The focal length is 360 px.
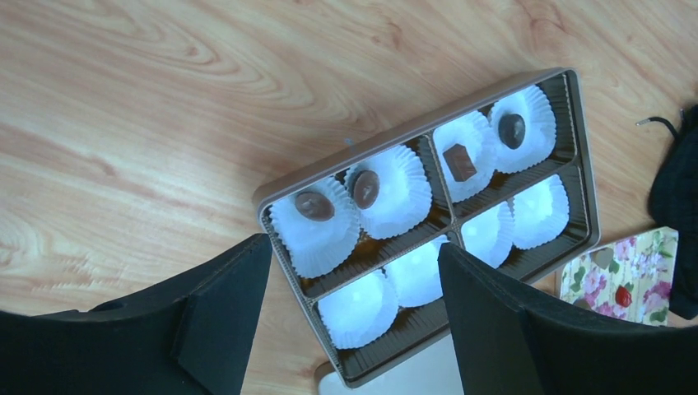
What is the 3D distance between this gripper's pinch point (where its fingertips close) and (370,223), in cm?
19.4

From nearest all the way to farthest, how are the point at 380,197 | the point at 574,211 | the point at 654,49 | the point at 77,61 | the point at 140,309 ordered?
the point at 140,309 → the point at 77,61 → the point at 380,197 → the point at 574,211 → the point at 654,49

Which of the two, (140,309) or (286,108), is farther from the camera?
(286,108)

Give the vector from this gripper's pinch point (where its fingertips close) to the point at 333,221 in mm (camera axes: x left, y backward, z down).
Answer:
(20, -185, 1)

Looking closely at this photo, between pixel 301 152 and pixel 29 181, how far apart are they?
20.6 cm

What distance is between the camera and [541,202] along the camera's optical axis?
0.417 metres

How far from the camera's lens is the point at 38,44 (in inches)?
9.72

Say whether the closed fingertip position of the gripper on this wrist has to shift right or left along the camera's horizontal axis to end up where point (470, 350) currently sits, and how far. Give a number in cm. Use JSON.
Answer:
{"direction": "right", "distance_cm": 3.5}

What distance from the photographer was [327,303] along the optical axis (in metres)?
0.345

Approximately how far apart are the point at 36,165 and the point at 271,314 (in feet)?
0.738

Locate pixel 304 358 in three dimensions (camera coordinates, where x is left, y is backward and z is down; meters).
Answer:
(0.053, -0.371, 0.165)

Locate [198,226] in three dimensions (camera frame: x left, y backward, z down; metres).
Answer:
(0.136, -0.308, 0.022)

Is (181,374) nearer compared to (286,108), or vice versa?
(181,374)

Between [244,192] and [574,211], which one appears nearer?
[244,192]

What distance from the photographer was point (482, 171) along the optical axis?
36.8 centimetres

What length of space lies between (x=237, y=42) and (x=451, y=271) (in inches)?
10.08

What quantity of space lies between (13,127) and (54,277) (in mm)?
118

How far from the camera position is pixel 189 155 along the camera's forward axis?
11.55 inches

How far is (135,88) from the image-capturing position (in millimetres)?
271

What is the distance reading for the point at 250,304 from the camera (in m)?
0.124

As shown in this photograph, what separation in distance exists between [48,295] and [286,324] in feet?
0.649

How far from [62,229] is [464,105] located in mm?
349

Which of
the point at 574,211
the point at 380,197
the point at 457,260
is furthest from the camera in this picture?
the point at 574,211

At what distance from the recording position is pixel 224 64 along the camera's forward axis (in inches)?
11.28

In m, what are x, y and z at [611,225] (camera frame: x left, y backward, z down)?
(-0.348, -0.476, 0.033)

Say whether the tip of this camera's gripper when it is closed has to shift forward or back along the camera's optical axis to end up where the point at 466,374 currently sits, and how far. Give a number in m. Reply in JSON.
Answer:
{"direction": "back", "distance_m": 0.040}

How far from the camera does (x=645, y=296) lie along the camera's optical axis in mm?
529
